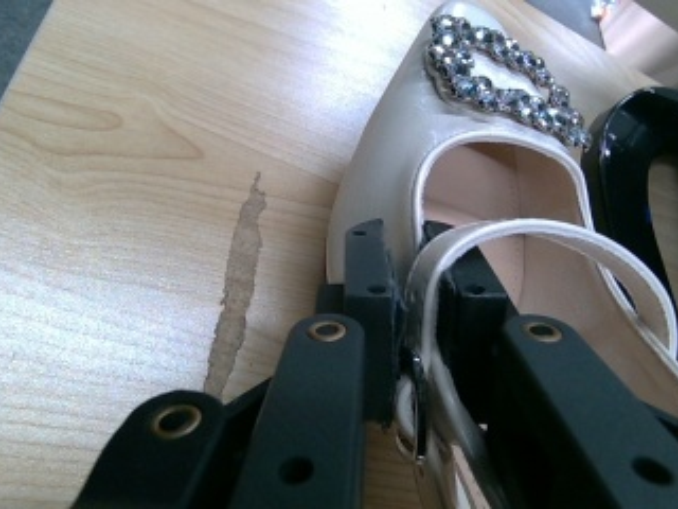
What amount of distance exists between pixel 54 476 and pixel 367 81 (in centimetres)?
17.4

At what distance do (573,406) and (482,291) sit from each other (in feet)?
0.094

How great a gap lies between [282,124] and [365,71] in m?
0.055

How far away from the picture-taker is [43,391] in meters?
0.111

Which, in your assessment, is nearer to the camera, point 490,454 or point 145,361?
point 490,454

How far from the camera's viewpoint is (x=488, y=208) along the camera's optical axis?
6.76 inches

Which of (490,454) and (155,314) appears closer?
(490,454)

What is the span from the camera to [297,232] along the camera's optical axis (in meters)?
0.157

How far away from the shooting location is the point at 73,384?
11.4 centimetres

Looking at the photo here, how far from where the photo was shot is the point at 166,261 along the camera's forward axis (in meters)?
0.134

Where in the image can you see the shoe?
[407, 160]

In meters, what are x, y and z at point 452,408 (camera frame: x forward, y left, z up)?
(0.080, -0.020, -0.027)

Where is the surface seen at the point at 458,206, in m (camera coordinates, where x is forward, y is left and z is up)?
(0.172, -0.045, 0.018)

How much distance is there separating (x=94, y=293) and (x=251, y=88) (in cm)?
9.2

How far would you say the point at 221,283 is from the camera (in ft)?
0.456

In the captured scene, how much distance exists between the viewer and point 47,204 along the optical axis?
0.127 metres

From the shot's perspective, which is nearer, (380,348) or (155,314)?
(380,348)

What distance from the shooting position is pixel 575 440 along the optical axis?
5.1cm
